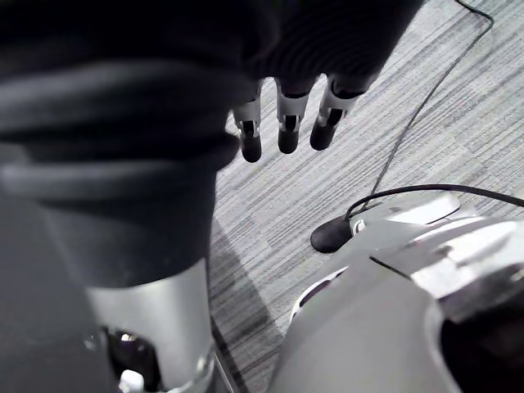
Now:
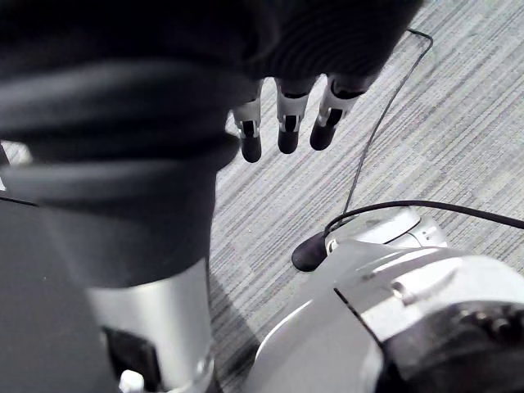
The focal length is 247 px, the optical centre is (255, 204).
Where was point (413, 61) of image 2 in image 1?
[468, 43]
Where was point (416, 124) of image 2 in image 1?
[462, 112]
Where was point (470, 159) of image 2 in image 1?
[515, 155]
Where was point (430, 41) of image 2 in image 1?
[490, 22]
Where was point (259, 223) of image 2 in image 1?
[281, 200]
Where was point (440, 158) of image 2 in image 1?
[482, 151]
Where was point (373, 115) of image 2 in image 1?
[417, 97]
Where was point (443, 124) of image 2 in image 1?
[491, 115]
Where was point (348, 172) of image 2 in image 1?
[381, 156]
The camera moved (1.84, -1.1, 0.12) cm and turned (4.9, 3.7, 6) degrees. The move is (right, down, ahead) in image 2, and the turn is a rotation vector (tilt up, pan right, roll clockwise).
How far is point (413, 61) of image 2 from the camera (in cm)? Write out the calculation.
Match in image 1: (468, 43)
Lens distortion: small
With the camera's turn undone = (468, 43) rotated by (-4.9, -3.7, -6) degrees = (417, 60)
Disparity in x = 417 - 413 = 4 px, too small to triangulate
Estimated depth: about 61.5 cm
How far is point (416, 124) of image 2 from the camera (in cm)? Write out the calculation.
Match in image 1: (462, 112)
Lens distortion: small
With the camera's turn undone = (462, 112) rotated by (-4.9, -3.7, -6) degrees = (422, 121)
Disparity in x = 422 - 416 = 6 px, too small to triangulate
Estimated depth: about 58.5 cm
